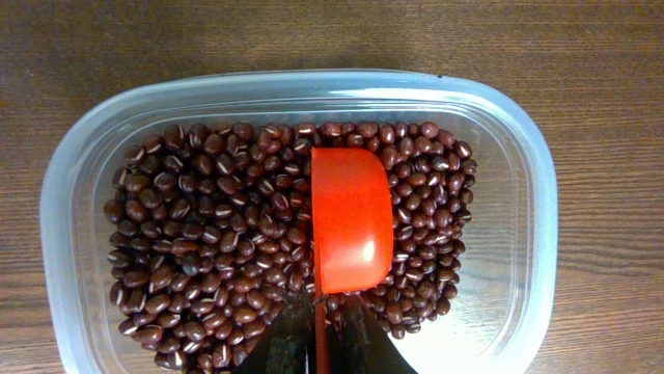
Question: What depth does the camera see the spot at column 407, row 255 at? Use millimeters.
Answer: Its depth is about 142 mm.

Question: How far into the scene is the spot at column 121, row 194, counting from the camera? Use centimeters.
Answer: 11.0 cm or so.

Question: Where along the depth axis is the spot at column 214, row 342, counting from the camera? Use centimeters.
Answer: 12.3 cm, roughly.

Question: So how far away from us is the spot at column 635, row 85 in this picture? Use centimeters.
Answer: About 19.2 cm from the camera.

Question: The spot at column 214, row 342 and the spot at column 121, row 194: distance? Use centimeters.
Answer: About 6.2 cm, straight-line.

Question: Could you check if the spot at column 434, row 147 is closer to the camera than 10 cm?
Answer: no

